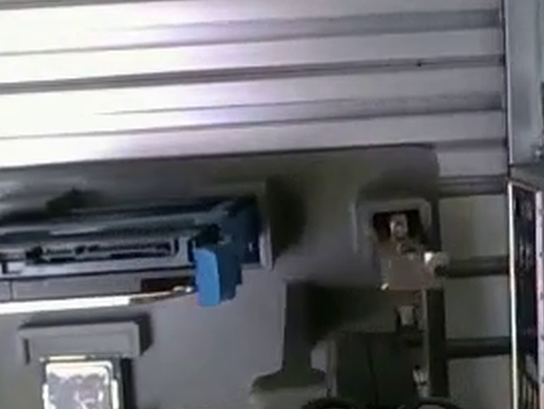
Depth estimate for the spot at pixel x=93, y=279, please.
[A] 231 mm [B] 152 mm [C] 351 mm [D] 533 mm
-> A
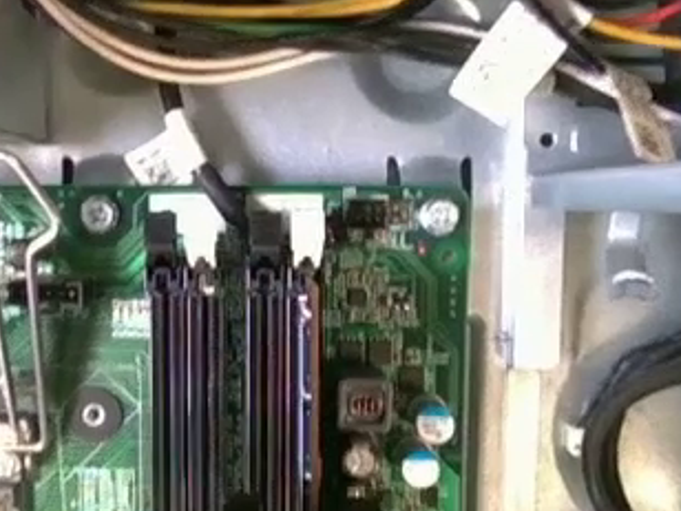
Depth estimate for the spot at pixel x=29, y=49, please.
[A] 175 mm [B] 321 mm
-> A
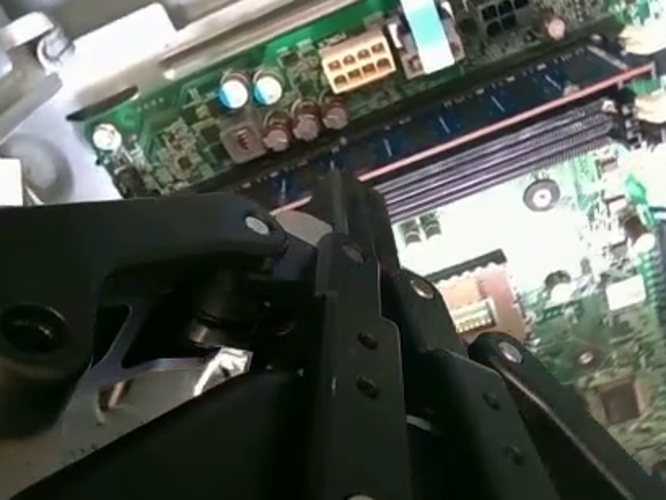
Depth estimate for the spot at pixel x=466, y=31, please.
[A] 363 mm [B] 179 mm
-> B
